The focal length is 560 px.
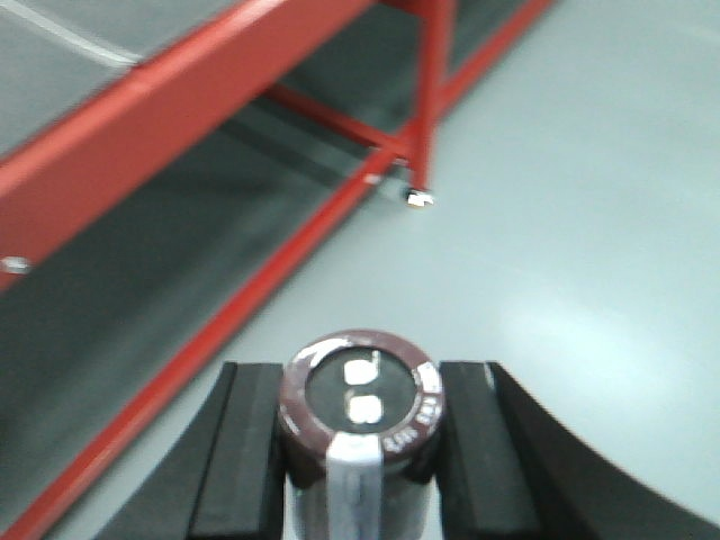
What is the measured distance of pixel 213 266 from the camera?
4.683ft

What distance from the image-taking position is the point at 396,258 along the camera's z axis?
1.418m

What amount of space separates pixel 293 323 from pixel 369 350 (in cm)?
122.4

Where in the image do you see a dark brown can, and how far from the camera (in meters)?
[362, 417], 0.108 meters

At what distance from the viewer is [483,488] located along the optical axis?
95 mm

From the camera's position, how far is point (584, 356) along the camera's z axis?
1231mm

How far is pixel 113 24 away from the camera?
0.684m

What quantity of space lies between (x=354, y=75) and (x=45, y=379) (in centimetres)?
126.9

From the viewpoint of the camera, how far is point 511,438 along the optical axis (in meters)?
0.105

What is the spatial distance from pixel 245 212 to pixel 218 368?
0.462 metres

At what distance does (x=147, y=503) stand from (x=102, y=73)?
64.2 cm

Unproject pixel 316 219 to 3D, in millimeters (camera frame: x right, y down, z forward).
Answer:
(-99, -76, 1300)

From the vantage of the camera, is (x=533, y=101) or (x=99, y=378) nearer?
(x=99, y=378)

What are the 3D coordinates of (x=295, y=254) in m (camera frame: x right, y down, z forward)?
(-0.143, 0.005, 1.244)

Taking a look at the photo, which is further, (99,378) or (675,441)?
(99,378)

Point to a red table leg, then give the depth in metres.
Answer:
(438, 79), 1.186 metres

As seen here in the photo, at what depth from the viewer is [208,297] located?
1.370 meters

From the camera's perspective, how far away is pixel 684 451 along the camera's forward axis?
1.103 metres

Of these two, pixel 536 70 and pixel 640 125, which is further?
pixel 536 70
